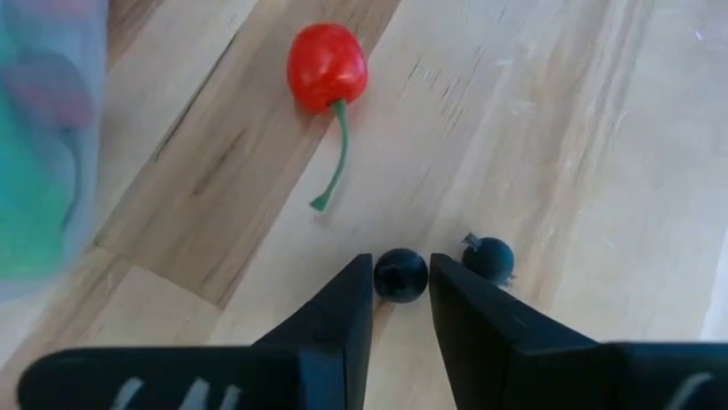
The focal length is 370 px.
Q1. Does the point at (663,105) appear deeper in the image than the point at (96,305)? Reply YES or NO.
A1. YES

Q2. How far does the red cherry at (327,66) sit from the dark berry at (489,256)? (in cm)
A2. 7.1 cm

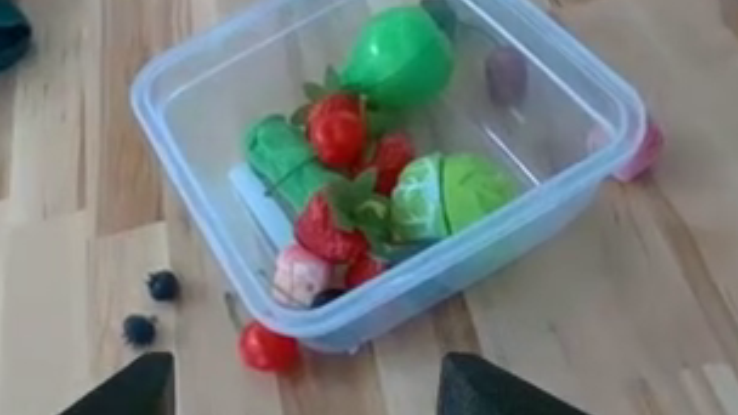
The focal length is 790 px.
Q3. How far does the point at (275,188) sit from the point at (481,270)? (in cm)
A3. 10.4 cm

